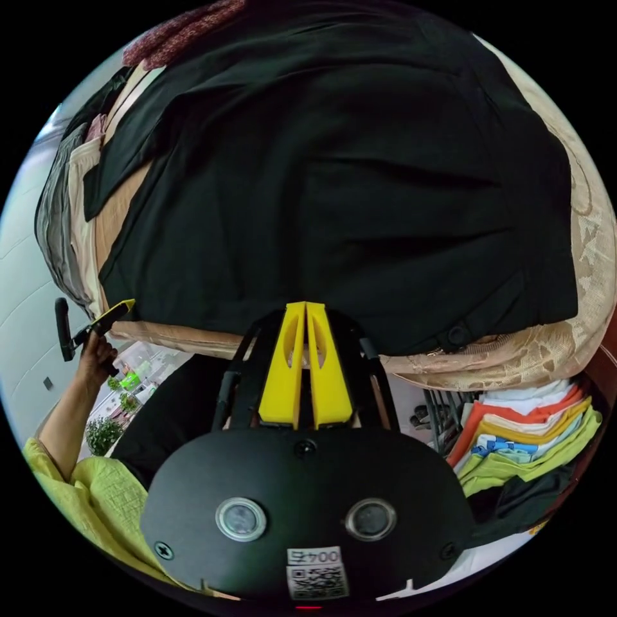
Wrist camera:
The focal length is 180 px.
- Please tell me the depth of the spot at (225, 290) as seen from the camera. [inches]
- About 8 in.
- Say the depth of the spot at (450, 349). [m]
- Its depth is about 0.13 m.
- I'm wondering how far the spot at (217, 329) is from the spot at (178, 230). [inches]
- Somewhere around 6 in.
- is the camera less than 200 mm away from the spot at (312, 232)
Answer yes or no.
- yes
